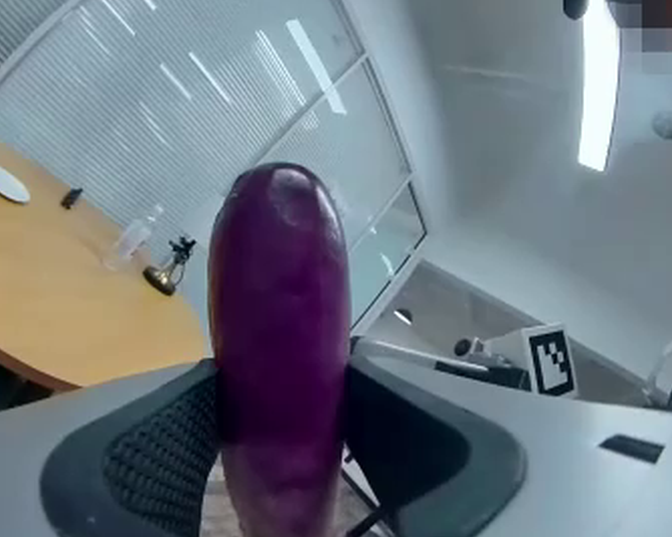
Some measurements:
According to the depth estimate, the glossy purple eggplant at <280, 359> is 0.3 ft from the camera.
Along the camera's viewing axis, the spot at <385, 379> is 0.3 ft out.
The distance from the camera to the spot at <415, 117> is 7.4 ft.
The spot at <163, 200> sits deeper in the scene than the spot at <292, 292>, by 3.8 ft.
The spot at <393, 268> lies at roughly 10.3 ft from the camera.
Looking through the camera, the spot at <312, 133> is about 5.4 ft away.
